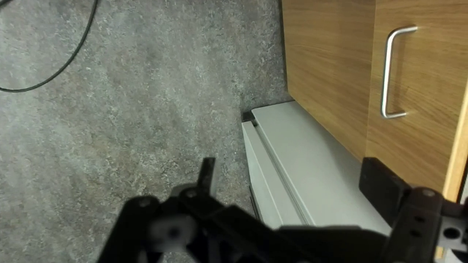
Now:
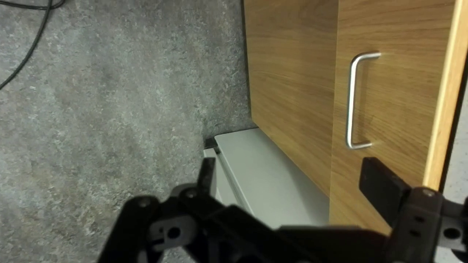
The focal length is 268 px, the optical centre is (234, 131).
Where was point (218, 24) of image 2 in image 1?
out of view
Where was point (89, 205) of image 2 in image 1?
[140, 173]
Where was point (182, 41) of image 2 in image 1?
[219, 18]
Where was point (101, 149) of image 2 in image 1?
[149, 123]
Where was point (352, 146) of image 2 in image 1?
[387, 115]
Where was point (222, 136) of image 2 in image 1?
[258, 109]
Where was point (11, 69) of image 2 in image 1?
[70, 52]
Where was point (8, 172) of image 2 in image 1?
[73, 143]
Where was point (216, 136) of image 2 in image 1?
[253, 110]
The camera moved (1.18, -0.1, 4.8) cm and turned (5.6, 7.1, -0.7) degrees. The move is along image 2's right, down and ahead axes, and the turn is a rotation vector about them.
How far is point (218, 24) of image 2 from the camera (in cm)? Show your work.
Match in image 1: out of view, so can't triangulate
Estimated depth ≈ 95.9 cm
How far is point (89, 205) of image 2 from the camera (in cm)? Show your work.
Match in image 1: (140, 173)
Lens distortion: small
With the camera's turn undone = (140, 173) rotated by (-5.6, -7.1, 0.7) degrees = (98, 202)
Disparity in x = 98 − 89 = 9 px, too small to triangulate
Estimated depth ≈ 106.3 cm
